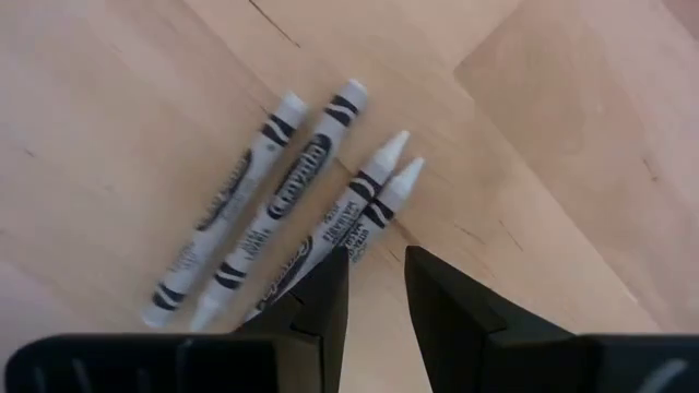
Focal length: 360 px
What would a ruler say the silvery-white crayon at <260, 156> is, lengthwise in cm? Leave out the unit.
8.7

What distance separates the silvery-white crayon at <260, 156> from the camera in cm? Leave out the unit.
10.9

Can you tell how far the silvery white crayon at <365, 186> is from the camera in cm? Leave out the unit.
11.1

